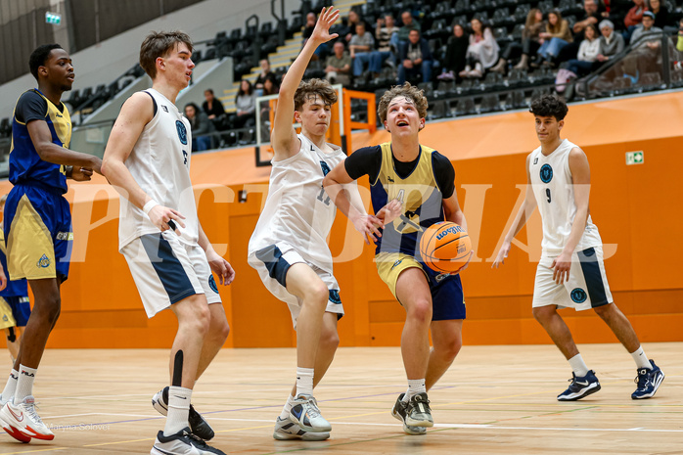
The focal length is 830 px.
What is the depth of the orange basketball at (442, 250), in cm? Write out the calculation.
Edges: (445, 221), (445, 273)
Real span ≈ 26.5 cm
Span in the image = 273 - 221 = 52 px
Depth = focal length · real span / span in the image = 830 · 26.5 / 52 = 423.0 cm
